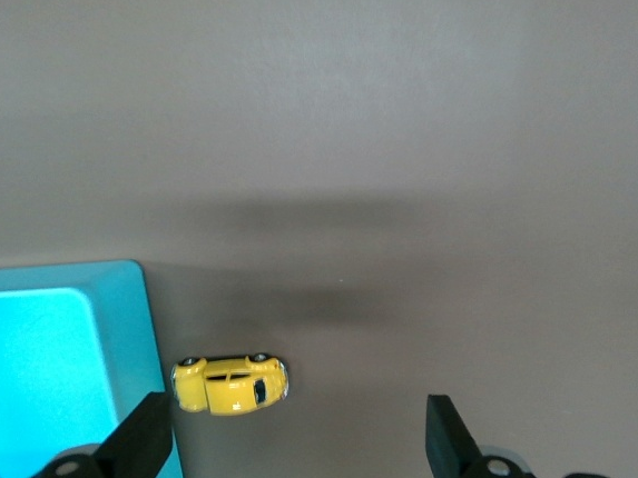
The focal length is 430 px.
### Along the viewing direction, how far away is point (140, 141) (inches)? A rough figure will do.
It's roughly 15 in from the lens.

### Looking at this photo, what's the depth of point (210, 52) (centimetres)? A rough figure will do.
About 36 cm from the camera.

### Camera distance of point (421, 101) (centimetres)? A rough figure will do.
The depth is 36 cm.

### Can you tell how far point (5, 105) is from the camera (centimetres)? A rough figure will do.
37 cm or so.

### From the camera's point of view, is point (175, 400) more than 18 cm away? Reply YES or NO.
YES

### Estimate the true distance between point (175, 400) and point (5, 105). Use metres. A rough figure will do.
I'd say 0.31 m.

